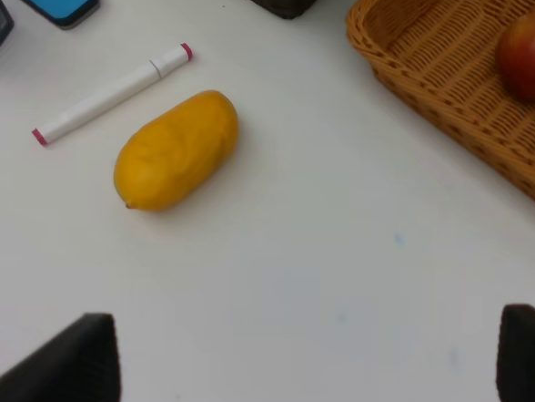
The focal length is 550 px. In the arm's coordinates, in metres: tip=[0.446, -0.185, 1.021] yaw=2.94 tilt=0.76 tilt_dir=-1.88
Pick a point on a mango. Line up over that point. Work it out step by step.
Mango: pixel (176, 148)
Where the gripper would land: (256, 387)
Error right in the picture ≈ -0.064 m
Error up in the picture ≈ 0.167 m
Picture right, in the arm's axes = (cos(yaw), sin(yaw)) = (cos(2.94), sin(2.94)) = (-0.980, 0.200)
Picture up, in the arm's axes = (-sin(yaw), cos(yaw)) = (-0.200, -0.980)
Move = error right · picture right + error up · picture up = -0.064 · (-0.980, 0.200) + 0.167 · (-0.200, -0.980) = (0.029, -0.176) m
Target = tip + move = (0.446, -0.185) + (0.029, -0.176) = (0.475, -0.361) m
Distance to move = √(0.029² + (-0.176)²) = 0.178 m
Lined up before moving (within 0.02 m)? 0.178 ≥ 0.02, so no
